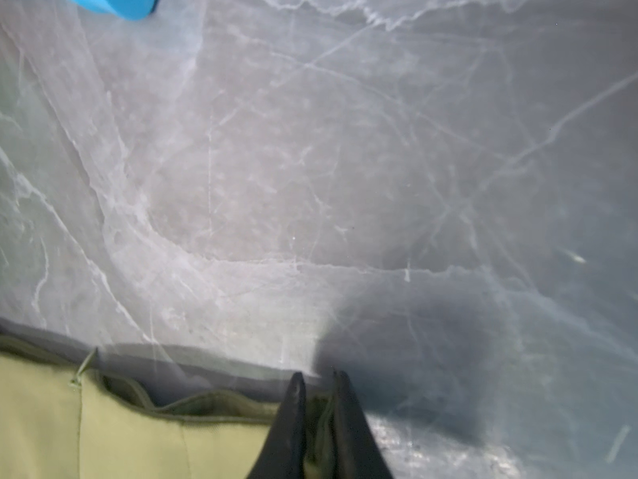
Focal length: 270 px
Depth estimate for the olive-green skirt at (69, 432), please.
That's 14.0 cm.
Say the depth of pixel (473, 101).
It's about 8.2 cm away.
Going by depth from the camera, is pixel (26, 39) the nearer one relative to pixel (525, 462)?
nope
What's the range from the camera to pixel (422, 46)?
Somewhere near 8.6 cm.
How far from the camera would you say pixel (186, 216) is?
About 12.0 cm from the camera.
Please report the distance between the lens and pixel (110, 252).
Pixel (110, 252) sits about 13.6 cm away.
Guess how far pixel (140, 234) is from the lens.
Somewhere near 12.9 cm.
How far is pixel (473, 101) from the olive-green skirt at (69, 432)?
I'd say 22.7 cm.
